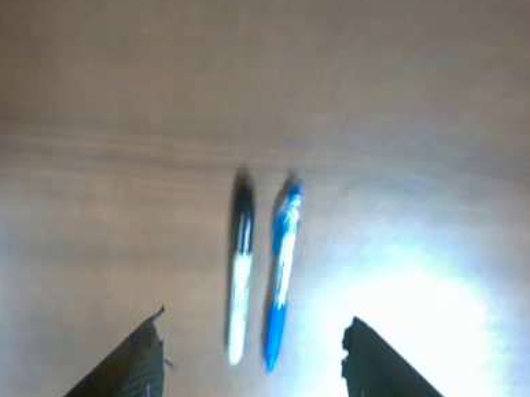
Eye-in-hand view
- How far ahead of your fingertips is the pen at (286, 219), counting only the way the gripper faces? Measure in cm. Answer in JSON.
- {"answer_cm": 19.1}
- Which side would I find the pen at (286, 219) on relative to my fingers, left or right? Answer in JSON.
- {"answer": "right"}
